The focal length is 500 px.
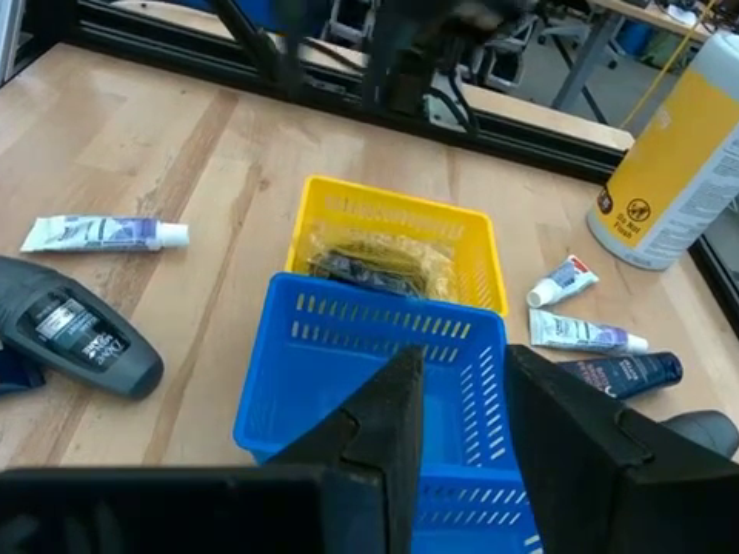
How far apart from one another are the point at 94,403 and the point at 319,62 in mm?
495

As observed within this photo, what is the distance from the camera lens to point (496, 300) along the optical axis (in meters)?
0.348

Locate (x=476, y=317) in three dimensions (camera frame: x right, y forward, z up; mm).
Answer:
(72, 326, -27)

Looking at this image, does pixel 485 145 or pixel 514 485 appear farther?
pixel 485 145

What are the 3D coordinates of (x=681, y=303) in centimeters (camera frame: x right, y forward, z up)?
(32.3, 48.5, -2.8)

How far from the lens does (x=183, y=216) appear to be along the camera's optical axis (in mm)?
409

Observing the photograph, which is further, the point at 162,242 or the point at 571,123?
the point at 571,123

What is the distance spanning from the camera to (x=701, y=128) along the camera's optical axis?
1.350ft

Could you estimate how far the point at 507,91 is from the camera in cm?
225.0

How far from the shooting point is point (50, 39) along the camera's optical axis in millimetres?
531

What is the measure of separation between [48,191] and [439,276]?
0.304 meters

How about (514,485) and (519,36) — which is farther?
(519,36)

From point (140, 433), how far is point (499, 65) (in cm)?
227.0

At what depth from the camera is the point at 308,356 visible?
1.115 ft

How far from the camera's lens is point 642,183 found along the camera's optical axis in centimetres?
46.8

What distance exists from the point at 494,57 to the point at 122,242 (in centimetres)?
213.1

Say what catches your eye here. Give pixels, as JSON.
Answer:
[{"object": "clear packet", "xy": [381, 256]}]

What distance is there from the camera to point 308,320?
330 millimetres
